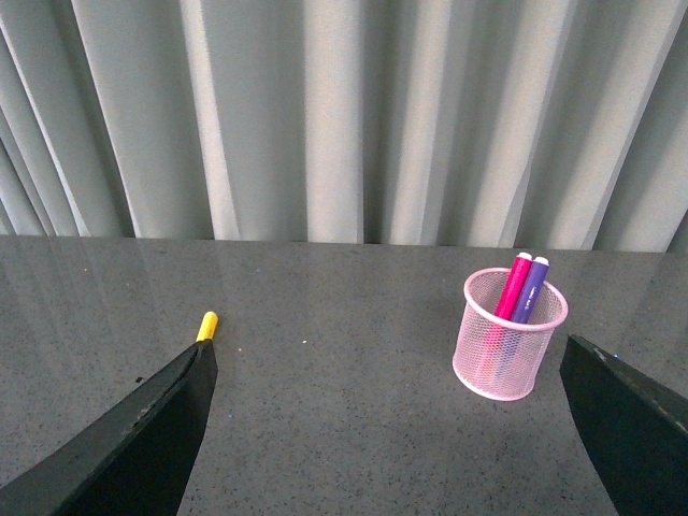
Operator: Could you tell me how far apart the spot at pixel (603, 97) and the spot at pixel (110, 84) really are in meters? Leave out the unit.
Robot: 0.634
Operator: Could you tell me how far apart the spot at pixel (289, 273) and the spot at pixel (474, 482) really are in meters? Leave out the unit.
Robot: 0.351
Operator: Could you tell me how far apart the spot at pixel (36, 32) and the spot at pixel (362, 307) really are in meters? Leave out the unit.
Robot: 0.517
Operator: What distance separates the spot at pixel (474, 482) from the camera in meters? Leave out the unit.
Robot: 0.336
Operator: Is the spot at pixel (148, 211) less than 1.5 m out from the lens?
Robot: yes
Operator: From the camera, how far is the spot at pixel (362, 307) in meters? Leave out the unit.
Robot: 0.528
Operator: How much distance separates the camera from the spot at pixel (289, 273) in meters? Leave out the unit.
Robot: 0.594
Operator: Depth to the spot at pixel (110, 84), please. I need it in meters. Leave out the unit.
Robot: 0.527
